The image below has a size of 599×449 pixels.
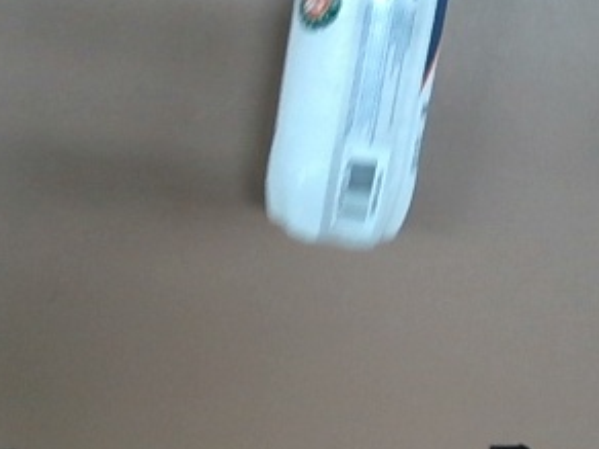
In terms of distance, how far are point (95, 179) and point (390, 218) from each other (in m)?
0.174

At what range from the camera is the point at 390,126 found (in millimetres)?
370

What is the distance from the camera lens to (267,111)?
0.439 m

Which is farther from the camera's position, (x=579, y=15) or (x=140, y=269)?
(x=140, y=269)

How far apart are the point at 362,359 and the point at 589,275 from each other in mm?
142

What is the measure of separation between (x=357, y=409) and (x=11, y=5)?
0.308 metres

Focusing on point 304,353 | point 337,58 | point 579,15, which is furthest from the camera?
point 304,353

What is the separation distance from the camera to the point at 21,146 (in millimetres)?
449

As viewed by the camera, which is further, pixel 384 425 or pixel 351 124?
pixel 384 425

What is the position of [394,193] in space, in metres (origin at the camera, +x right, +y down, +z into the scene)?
(0.046, -0.015, 0.386)

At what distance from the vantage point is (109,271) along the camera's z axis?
1.544 ft

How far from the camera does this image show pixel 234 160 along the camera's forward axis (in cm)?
44.8

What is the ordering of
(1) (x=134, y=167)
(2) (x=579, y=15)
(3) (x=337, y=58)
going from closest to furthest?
1. (3) (x=337, y=58)
2. (2) (x=579, y=15)
3. (1) (x=134, y=167)

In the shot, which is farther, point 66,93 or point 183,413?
point 183,413

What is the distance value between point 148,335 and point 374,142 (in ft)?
0.648

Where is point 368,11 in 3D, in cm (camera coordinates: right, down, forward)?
(3.1, -9.6, 35.1)

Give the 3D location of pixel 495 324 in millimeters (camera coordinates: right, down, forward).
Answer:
(116, 59, 472)

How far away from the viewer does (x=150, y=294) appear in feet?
1.555

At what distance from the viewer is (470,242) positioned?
0.457m

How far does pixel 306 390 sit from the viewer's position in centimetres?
49.0

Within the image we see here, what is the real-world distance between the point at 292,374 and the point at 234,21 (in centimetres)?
21.2

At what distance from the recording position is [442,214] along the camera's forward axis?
1.484 feet

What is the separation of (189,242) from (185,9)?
133 mm
